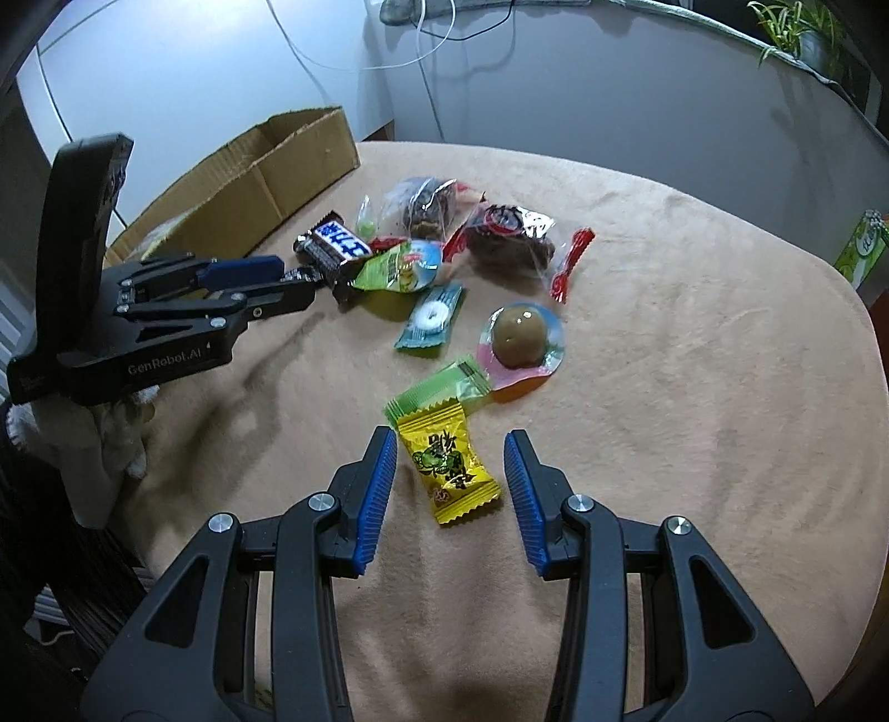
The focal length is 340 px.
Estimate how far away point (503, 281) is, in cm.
18.5
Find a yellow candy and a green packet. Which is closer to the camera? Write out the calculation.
Yellow candy: pixel (450, 469), depth ~ 12.4 cm
Green packet: pixel (438, 391), depth ~ 14.8 cm
Compare the depths: 12.4 < 14.8
Closer to the camera: yellow candy
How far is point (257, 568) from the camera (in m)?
0.061
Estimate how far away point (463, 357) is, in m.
0.162
